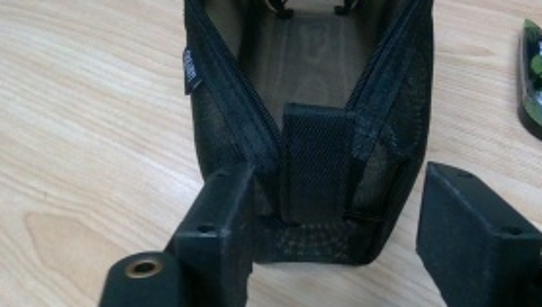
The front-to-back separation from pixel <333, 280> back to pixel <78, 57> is 121mm.
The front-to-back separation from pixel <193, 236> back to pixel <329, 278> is 93mm.
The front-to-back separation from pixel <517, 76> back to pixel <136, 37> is 57mm.
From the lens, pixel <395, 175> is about 134mm away.
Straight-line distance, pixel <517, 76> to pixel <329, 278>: 169mm.
